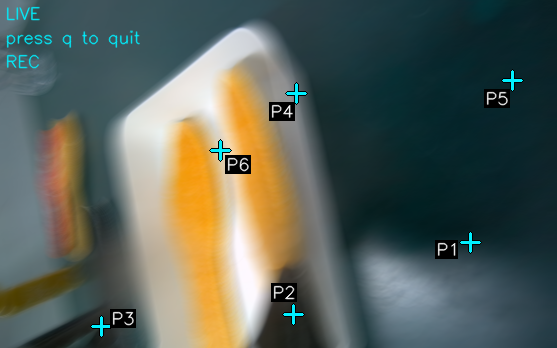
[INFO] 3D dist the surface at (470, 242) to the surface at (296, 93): 12.4 cm
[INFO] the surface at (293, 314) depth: 6.5 cm
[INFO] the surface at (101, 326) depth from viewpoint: 18.2 cm
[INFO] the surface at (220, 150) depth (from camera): 17.4 cm
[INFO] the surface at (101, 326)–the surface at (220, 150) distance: 19.0 cm
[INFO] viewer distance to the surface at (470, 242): 10.2 cm
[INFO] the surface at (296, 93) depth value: 12.7 cm
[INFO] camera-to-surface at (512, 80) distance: 9.1 cm
